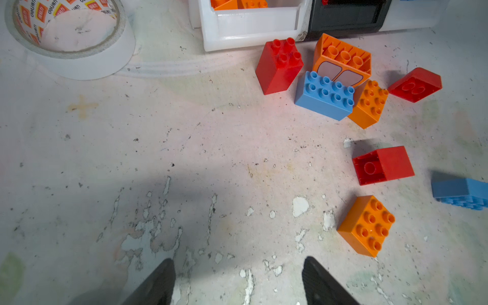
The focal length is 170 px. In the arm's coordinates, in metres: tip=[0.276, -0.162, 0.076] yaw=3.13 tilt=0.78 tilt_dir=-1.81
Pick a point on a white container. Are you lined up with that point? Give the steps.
White container: pixel (232, 28)
Where the gripper would land if it went straight down: (223, 243)
Error right in the image ≈ 0.000 m
Error up in the image ≈ 0.191 m
Image right, in the arm's axes = (cos(yaw), sin(yaw)) = (cos(3.13), sin(3.13)) = (-1.000, 0.012)
Image up, in the arm's axes = (-sin(yaw), cos(yaw)) = (-0.012, -1.000)
Move = error right × image right + error up × image up = 0.000 × (-1.000, 0.012) + 0.191 × (-0.012, -1.000) = (-0.002, -0.191) m
Goal = tip + move = (0.276, -0.162) + (-0.002, -0.191) = (0.274, -0.353) m
Distance to move = √((-0.002)² + (-0.191)²) = 0.191 m
Lined up (within 0.02 m)? 0.191 ≥ 0.02, so no
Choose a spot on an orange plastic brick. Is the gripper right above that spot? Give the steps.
Orange plastic brick: pixel (368, 221)
Where the gripper would land if it went straight down: (223, 243)
Error right in the image ≈ 0.138 m
Error up in the image ≈ 0.017 m
Image right, in the arm's axes = (cos(yaw), sin(yaw)) = (cos(3.13), sin(3.13)) = (-1.000, 0.012)
Image up, in the arm's axes = (-sin(yaw), cos(yaw)) = (-0.012, -1.000)
Move = error right × image right + error up × image up = 0.138 × (-1.000, 0.012) + 0.017 × (-0.012, -1.000) = (-0.138, -0.015) m
Goal = tip + move = (0.276, -0.162) + (-0.138, -0.015) = (0.138, -0.177) m
Distance to move = √((-0.138)² + (-0.015)²) = 0.139 m
Lined up (within 0.02 m)? 0.139 ≥ 0.02, so no
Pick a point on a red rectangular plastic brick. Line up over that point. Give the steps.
Red rectangular plastic brick: pixel (385, 164)
Where the gripper would land if it went straight down: (223, 243)
Error right in the image ≈ 0.162 m
Error up in the image ≈ 0.069 m
Image right, in the arm's axes = (cos(yaw), sin(yaw)) = (cos(3.13), sin(3.13)) = (-1.000, 0.012)
Image up, in the arm's axes = (-sin(yaw), cos(yaw)) = (-0.012, -1.000)
Move = error right × image right + error up × image up = 0.162 × (-1.000, 0.012) + 0.069 × (-0.012, -1.000) = (-0.163, -0.067) m
Goal = tip + move = (0.276, -0.162) + (-0.163, -0.067) = (0.113, -0.229) m
Distance to move = √((-0.163)² + (-0.067)²) = 0.176 m
Already lined up (within 0.02 m)? 0.176 ≥ 0.02, so no
